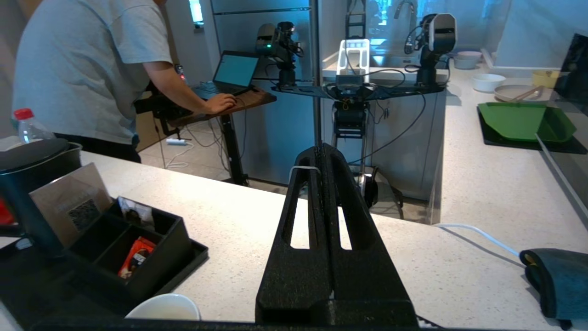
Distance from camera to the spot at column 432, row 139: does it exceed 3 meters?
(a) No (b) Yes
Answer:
a
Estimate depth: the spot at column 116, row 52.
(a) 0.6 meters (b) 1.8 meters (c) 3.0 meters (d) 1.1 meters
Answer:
d
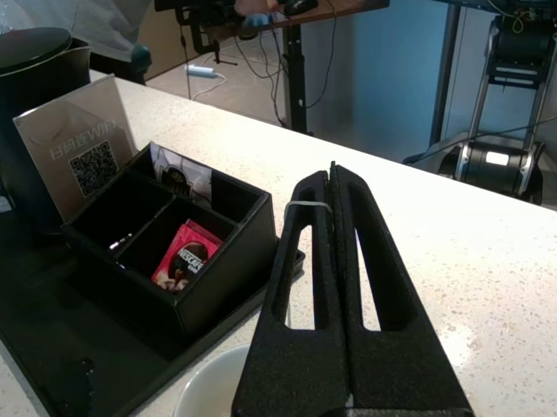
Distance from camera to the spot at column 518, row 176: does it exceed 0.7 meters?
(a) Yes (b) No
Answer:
a
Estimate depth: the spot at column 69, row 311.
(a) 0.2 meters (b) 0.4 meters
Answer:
b
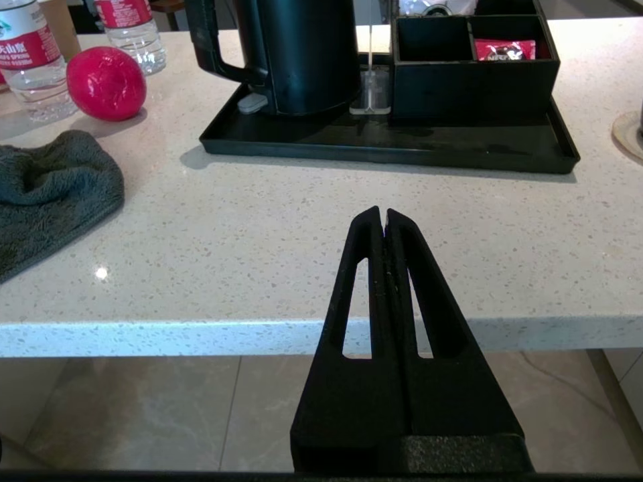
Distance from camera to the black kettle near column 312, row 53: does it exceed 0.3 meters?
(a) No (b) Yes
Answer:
b
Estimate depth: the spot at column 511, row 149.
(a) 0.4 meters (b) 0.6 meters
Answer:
a
